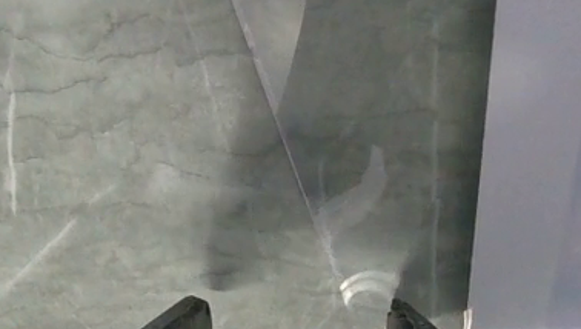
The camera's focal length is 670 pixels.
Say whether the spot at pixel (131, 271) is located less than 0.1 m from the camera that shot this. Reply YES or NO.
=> NO
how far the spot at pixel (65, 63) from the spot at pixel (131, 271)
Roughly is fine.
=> 0.05 m
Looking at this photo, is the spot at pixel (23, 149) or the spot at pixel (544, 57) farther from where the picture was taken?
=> the spot at pixel (23, 149)
